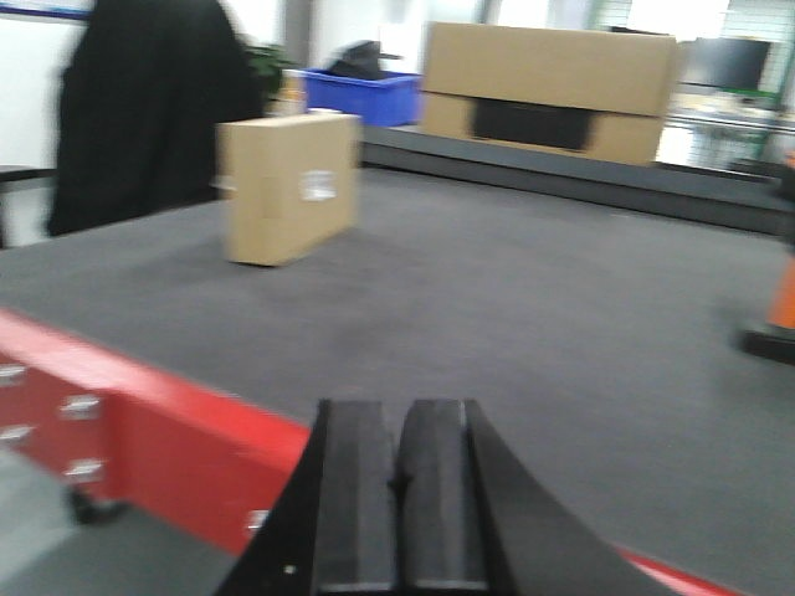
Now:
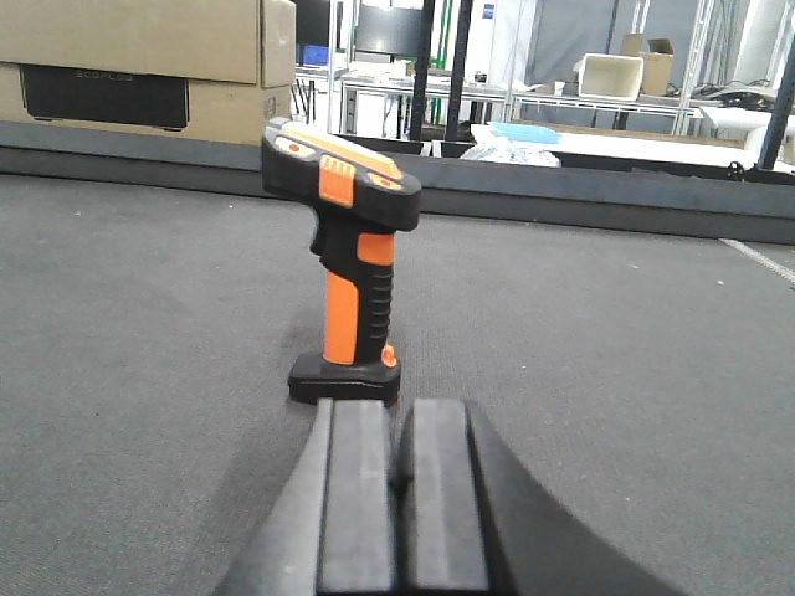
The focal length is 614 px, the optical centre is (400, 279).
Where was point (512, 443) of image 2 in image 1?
[523, 452]
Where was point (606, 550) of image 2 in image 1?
on the gripper
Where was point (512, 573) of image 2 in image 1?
on the gripper
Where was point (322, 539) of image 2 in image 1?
on the gripper
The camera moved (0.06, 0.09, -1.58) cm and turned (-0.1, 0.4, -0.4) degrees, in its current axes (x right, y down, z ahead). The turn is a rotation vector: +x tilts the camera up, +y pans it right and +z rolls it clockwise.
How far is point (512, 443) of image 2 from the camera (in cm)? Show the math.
In image 1: (523, 452)
Lens distortion: small
With the camera's turn undone = (523, 452) rotated by (0.1, -0.4, 0.4) degrees = (517, 451)
Parallax in y = 451 - 443 = 8 px, too small to triangulate
Estimated depth ≈ 40.2 cm
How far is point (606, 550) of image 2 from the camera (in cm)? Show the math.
In image 1: it moves with the camera, so can't triangulate
Estimated depth ≈ 7.4 cm
